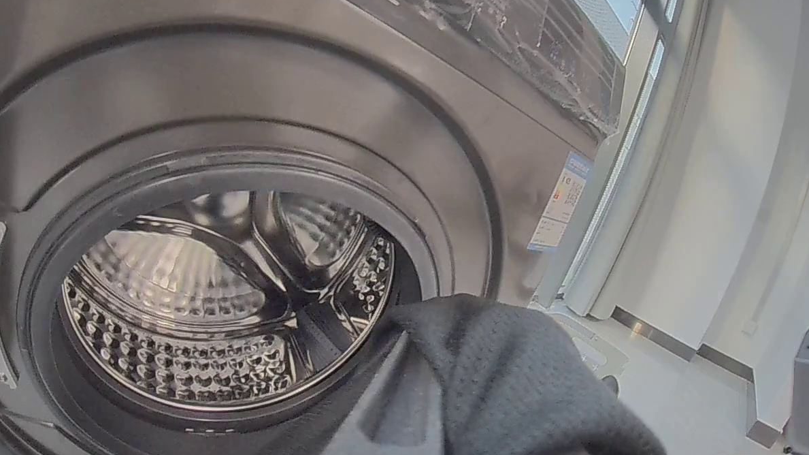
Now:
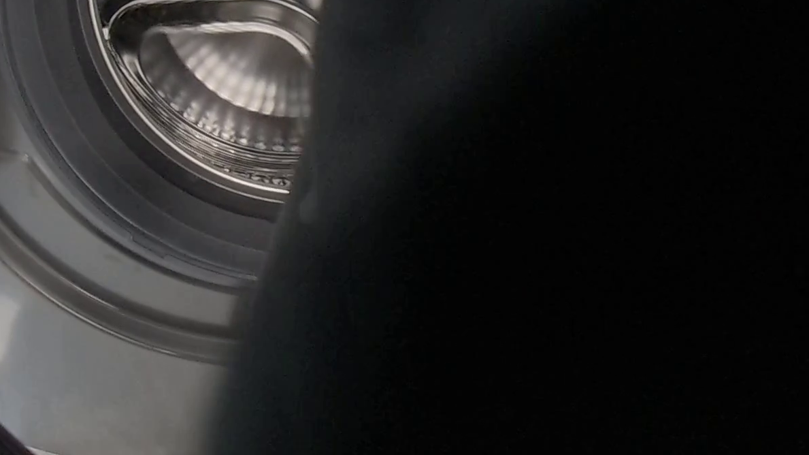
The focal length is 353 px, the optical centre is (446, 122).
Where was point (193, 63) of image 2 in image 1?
[123, 257]
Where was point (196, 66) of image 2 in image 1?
[126, 260]
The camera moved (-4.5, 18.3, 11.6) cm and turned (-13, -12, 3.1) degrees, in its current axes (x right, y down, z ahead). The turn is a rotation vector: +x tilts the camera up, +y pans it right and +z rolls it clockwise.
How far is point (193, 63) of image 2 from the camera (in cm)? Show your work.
Match in image 1: (123, 257)
Lens distortion: too large to triangulate
Estimated depth ≈ 36.6 cm
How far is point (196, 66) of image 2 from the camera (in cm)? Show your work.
Match in image 1: (126, 260)
Lens distortion: too large to triangulate
Estimated depth ≈ 36.8 cm
